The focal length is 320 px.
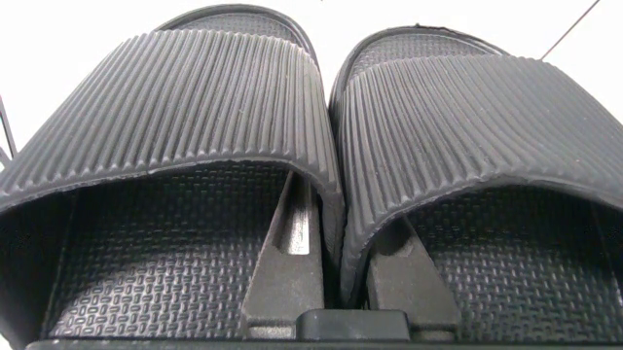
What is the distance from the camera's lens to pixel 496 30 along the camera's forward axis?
0.373 metres

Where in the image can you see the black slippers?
(225, 107)

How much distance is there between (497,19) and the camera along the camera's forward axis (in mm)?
369

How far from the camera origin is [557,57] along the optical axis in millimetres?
351

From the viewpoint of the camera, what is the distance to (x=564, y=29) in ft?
1.116
